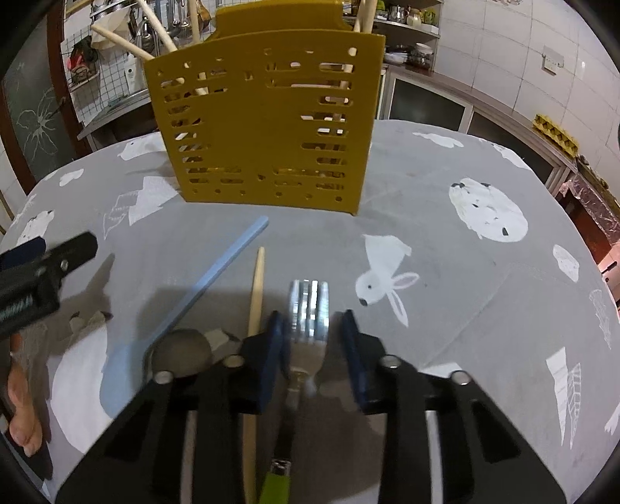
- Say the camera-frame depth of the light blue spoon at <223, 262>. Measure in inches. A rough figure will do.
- Roughly 6 in.
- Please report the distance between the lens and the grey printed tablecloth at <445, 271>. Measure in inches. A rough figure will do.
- Roughly 6 in.
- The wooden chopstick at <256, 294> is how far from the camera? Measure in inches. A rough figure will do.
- Roughly 5 in.
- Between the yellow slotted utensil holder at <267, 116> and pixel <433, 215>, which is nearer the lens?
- The yellow slotted utensil holder at <267, 116>.
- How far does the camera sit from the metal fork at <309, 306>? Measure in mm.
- Roughly 122 mm.
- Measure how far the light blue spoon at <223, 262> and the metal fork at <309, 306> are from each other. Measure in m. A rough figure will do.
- Roughly 0.06 m.
